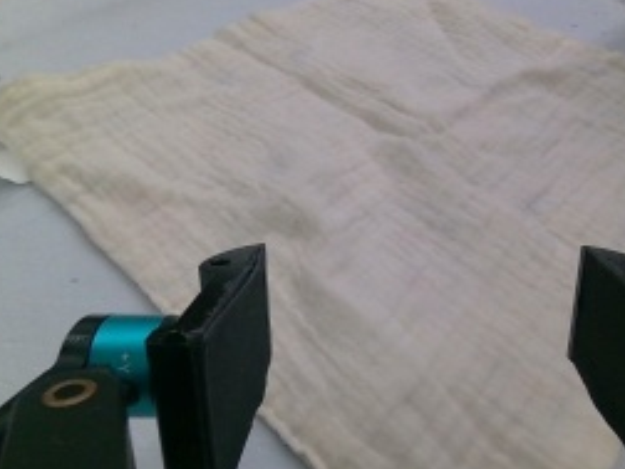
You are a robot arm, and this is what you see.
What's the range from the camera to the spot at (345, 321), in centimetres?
19.4 cm
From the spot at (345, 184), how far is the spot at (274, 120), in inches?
2.4 in
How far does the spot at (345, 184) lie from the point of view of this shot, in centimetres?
24.3 cm
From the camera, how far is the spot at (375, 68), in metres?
0.309 m
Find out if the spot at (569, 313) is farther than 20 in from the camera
no
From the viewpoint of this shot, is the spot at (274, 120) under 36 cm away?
yes
